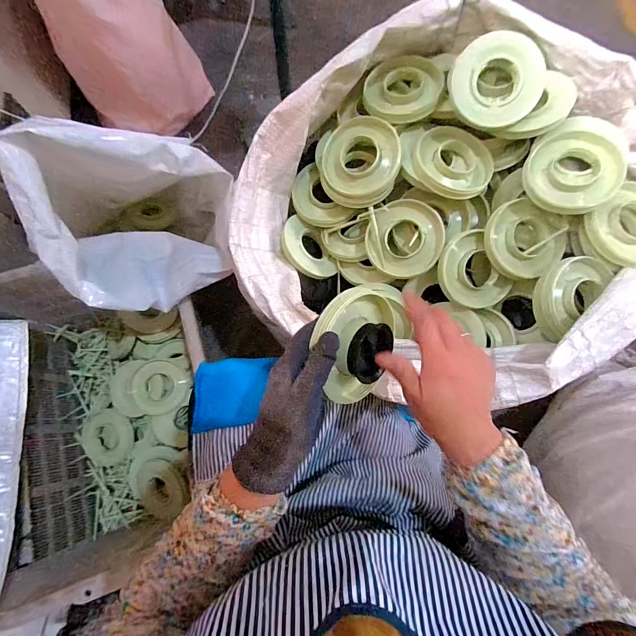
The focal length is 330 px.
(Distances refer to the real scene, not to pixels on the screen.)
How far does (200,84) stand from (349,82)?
0.839m

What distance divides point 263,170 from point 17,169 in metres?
0.359

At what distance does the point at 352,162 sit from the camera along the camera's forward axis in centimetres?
61.2

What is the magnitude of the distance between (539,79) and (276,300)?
515 mm

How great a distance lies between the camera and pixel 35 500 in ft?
2.123

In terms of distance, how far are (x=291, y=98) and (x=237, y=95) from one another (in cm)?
97.0

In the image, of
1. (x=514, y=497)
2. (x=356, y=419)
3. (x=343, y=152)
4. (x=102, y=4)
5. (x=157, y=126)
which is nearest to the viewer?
(x=514, y=497)

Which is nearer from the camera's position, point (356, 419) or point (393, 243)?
point (356, 419)

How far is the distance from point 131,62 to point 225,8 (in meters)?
0.786

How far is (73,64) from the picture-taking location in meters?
0.962

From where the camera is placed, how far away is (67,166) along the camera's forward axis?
2.433 feet

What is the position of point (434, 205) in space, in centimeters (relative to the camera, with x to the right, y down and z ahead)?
(20.6, -19.7, 57.5)

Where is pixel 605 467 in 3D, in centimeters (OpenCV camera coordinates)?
(43.9, 22.8, 49.2)

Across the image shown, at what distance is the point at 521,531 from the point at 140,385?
2.556 ft

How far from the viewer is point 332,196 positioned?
23.01 inches

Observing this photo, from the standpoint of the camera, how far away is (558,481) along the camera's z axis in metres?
0.540

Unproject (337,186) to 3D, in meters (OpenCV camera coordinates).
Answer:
(0.035, -0.228, 0.575)

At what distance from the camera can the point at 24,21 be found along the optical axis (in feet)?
2.833

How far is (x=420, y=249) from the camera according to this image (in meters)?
0.562

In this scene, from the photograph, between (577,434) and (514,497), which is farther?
(577,434)

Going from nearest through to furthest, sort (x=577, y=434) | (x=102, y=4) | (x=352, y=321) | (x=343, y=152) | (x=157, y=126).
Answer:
1. (x=352, y=321)
2. (x=343, y=152)
3. (x=577, y=434)
4. (x=102, y=4)
5. (x=157, y=126)

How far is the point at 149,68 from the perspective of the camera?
3.174 feet

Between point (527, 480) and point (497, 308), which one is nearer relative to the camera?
point (527, 480)
